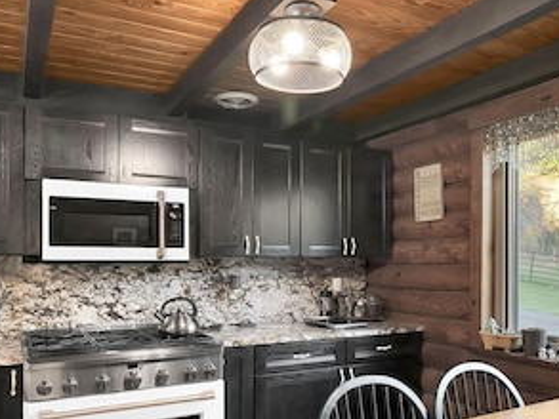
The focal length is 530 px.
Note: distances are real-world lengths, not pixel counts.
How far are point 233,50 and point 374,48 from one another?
758 mm

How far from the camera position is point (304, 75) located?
174 cm

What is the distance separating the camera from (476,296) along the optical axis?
3.15 metres

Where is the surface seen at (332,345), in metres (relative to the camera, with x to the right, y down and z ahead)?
(0.33, 0.86, 3.25)

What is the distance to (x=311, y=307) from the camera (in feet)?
13.1

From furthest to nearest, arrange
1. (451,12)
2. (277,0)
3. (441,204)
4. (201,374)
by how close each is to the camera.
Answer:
(441,204) > (201,374) > (451,12) > (277,0)

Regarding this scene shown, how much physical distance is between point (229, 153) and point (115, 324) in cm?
131

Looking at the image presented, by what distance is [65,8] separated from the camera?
2.19m

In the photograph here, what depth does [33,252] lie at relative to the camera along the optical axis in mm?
2821

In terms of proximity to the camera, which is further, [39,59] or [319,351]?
[319,351]

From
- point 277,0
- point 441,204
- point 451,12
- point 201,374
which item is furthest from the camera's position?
point 441,204

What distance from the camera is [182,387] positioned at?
105 inches

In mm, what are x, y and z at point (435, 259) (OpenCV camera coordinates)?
(1046, 348, 3508)

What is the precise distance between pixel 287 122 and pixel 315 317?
148 cm

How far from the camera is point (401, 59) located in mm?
2578

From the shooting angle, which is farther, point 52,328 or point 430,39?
point 52,328

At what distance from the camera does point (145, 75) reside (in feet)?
9.69

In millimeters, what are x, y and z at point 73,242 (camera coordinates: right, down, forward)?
(-1138, 192, 2892)

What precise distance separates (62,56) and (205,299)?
174cm

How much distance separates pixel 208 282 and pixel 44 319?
105 cm

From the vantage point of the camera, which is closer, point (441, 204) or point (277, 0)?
point (277, 0)

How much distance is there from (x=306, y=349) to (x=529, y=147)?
1777 millimetres

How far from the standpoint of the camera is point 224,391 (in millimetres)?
2864
